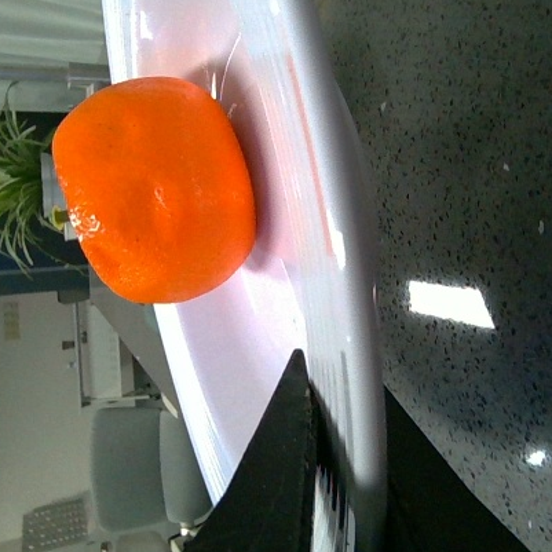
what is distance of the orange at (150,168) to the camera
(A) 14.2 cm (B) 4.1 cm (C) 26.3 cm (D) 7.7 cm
(A)
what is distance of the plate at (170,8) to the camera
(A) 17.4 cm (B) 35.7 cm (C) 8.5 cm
(A)
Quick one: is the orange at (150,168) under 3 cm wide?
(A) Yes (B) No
(B)
